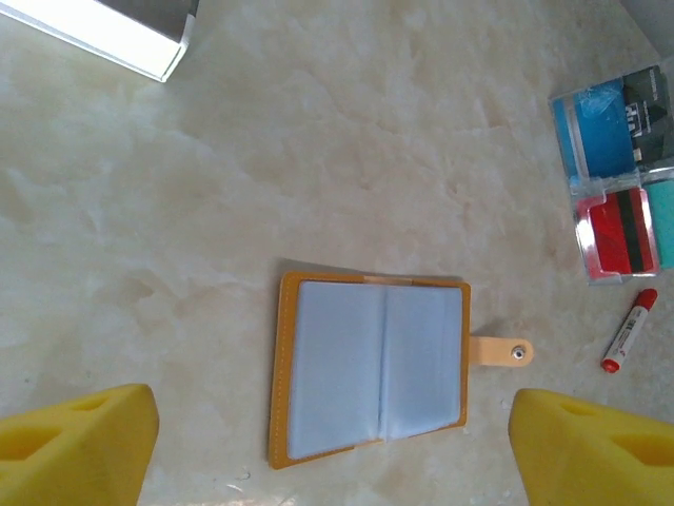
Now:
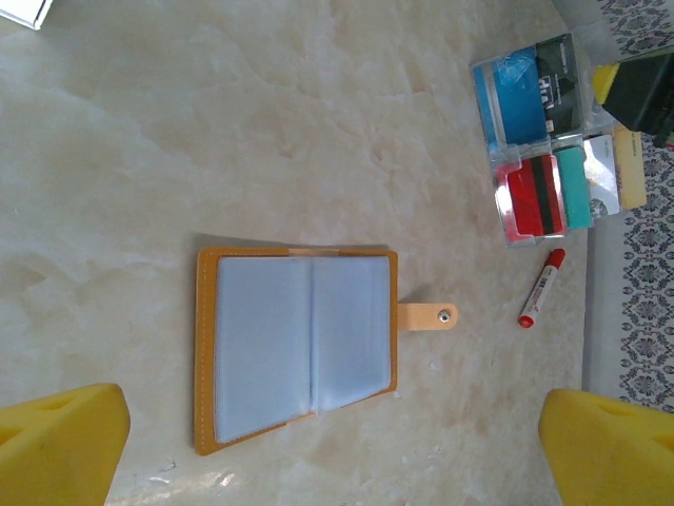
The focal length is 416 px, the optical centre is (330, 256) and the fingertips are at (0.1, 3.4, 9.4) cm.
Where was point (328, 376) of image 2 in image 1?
[396, 404]
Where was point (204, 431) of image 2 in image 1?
[278, 446]
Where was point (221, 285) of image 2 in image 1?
[301, 307]
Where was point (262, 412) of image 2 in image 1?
[332, 433]
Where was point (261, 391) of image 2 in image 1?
[332, 412]
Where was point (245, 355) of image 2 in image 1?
[319, 376]
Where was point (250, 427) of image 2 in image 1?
[319, 447]
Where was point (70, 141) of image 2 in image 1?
[181, 174]
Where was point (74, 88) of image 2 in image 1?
[187, 129]
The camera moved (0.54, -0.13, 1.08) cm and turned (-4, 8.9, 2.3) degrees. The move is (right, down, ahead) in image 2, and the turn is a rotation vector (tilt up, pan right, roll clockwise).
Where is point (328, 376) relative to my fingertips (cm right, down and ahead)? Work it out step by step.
Match in image 1: (396, 404)
Lens distortion: small
Corrected for the turn = (396, 404) rotated by (4, -8.9, -2.3) degrees = (335, 369)
Shift in x = 335 - 328 = 7 px, too small to triangulate
Depth ≈ 25.9 cm
Right of the camera = (x - centre x) * depth / focal length = (328 - 330) * 25.9 / 416 = -0.1 cm
Down from the camera = (y - centre y) * depth / focal length = (376 - 256) * 25.9 / 416 = 7.5 cm
Offset = (right, down, depth) - fingertips = (-0.1, 7.5, 25.9) - (0.1, 3.4, 9.4) = (-0.2, 4.1, 16.5) cm
Between the fingers? no
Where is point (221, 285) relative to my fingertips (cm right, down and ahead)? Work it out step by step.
Match in image 1: (301, 307)
Lens distortion: small
Corrected for the turn = (301, 307) rotated by (4, -8.9, -2.3) degrees = (237, 281)
Shift in x = 237 - 221 = 16 px
Pixels from centre = 237 - 330 = -93 px
Depth = (focal length * move right - pixels from centre * move ahead) / shift = (416 * 0.54 - (-93) * 1.08) / 16 = (224.64 - (-100.44)) / 16 = 325.08 / 16 = 20.3 cm
Right of the camera = (x - centre x) * depth / focal length = (221 - 330) * 20.3 / 416 = -5.3 cm
Down from the camera = (y - centre y) * depth / focal length = (285 - 256) * 20.3 / 416 = 1.4 cm
Offset = (right, down, depth) - fingertips = (-5.3, 1.4, 20.3) - (0.1, 3.4, 9.4) = (-5.4, -2.0, 10.9) cm
Between the fingers? no
